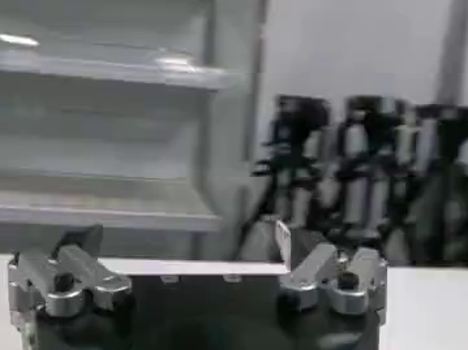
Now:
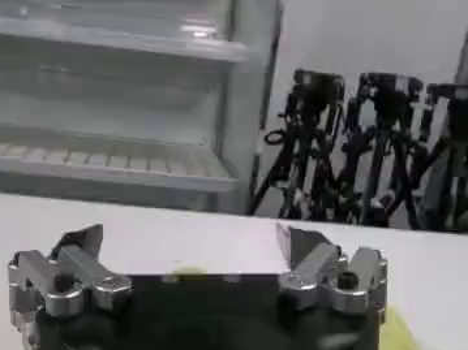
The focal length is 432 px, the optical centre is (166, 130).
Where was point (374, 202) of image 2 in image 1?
[368, 232]
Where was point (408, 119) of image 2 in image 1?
[395, 142]
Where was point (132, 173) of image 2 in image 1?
[107, 215]
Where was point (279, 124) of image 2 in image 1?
[264, 153]
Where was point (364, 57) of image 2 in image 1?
[343, 81]
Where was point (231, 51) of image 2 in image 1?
[211, 77]
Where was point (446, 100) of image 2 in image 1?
[432, 121]
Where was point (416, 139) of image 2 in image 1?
[405, 163]
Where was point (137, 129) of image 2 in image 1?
[113, 165]
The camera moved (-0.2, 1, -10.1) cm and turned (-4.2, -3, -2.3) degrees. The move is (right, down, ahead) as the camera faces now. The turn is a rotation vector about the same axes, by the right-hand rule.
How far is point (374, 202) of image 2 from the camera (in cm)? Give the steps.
Same point in image 1: (368, 232)
Lens distortion: small
Without the rotation = (368, 232) rotated by (4.2, 3, 2.3) degrees = (389, 210)
Shift in x = 389 − 374 = 15 px
Pixels from centre = 389 − 166 = 223 px
Depth = (focal length × move right − pixels from centre × move ahead) ÷ shift = (432 × (-0.2) − 223 × (-10.1)) ÷ 15 = (-86.4 − (-2252.3)) ÷ 15 = 2165.9 ÷ 15 = 144.4 cm
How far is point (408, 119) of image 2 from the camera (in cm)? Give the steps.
Same point in image 1: (395, 142)
Lens distortion: small
Without the rotation = (395, 142) rotated by (4.2, 3, 2.3) degrees = (425, 120)
Shift in x = 425 − 408 = 17 px
Pixels from centre = 425 − 166 = 259 px
Depth = (focal length × move right − pixels from centre × move ahead) ÷ shift = (432 × (-0.2) − 259 × (-10.1)) ÷ 17 = (-86.4 − (-2615.9)) ÷ 17 = 2529.5 ÷ 17 = 148.8 cm
